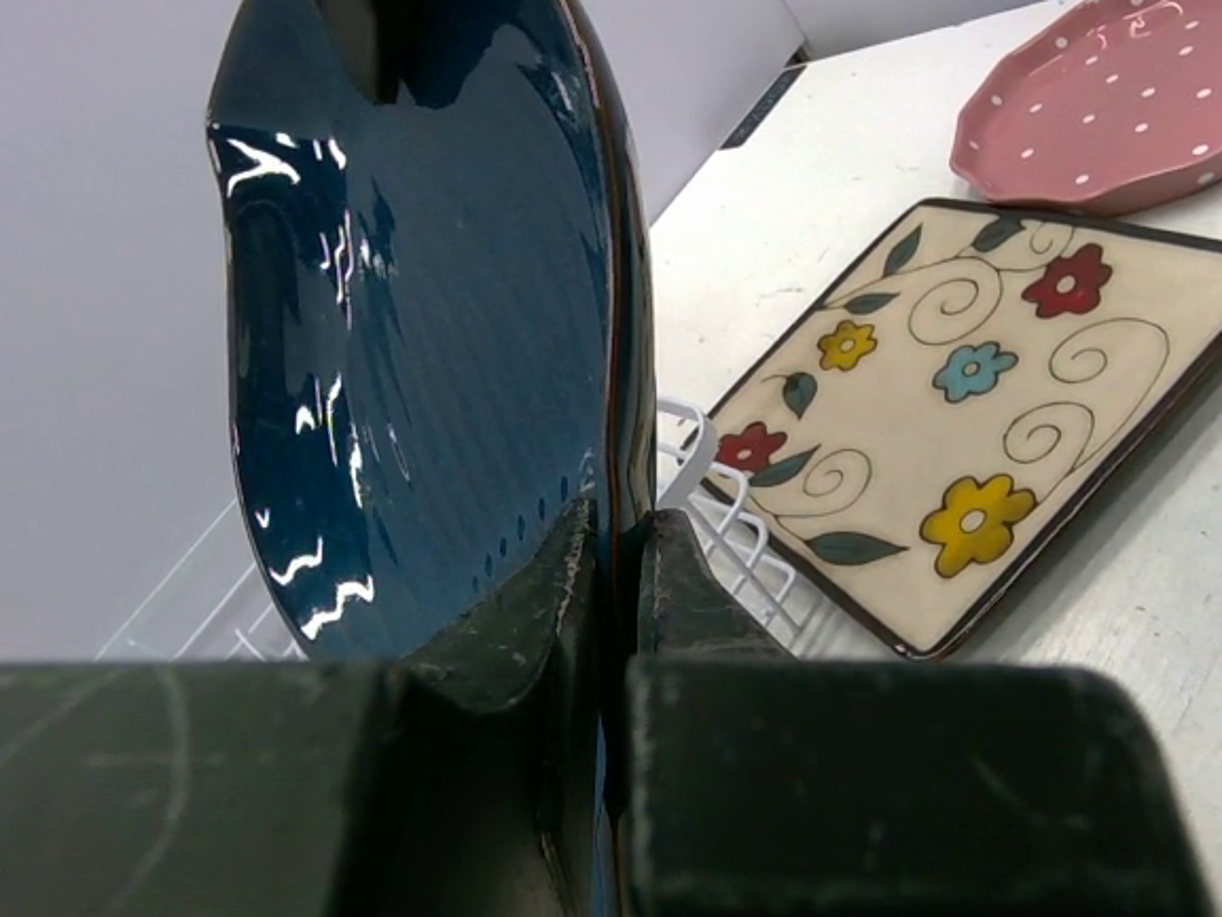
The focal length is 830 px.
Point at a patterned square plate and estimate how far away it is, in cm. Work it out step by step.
Position in the image: (985, 363)
Edges: (798, 566), (1114, 223)
Size in pixels = √((1114 - 798)² + (566 - 223)²) = 466 px
Physical size ≈ 21.0 cm
Distance = focal length · physical size / size in pixels = 830 · 21.0 / 466 = 37.4 cm
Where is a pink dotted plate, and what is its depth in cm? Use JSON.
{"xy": [1170, 81], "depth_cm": 42.4}
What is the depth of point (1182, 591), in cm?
27.6
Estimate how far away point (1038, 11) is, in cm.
56.7
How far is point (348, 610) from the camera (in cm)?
19.7
